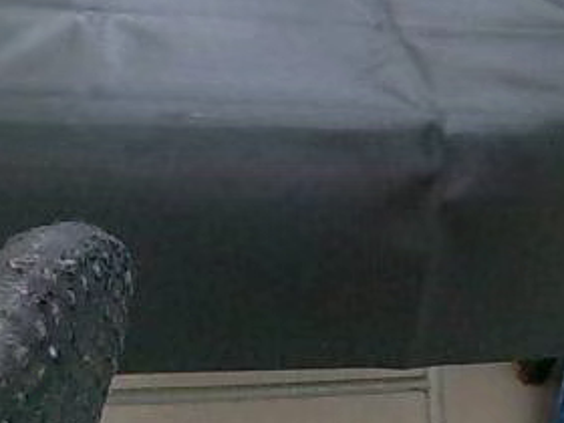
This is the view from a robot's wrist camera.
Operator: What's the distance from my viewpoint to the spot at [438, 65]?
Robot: 269 millimeters or so.
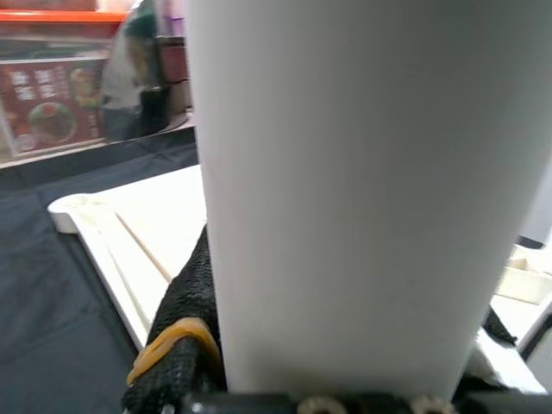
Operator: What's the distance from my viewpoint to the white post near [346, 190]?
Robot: 50 millimeters or so.
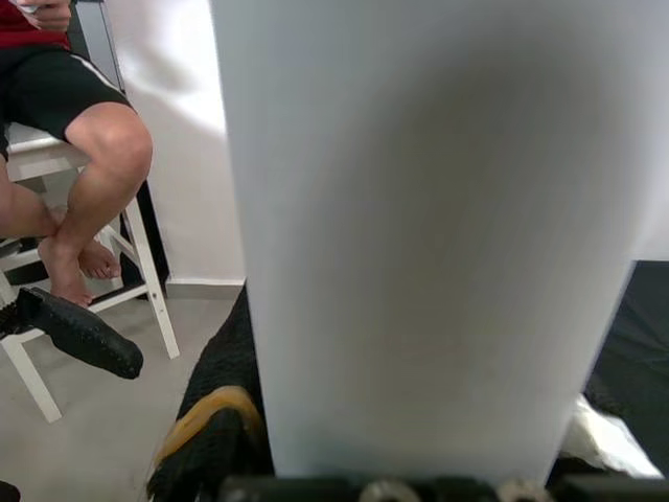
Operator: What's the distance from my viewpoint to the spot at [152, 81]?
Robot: 1041 millimeters or so.
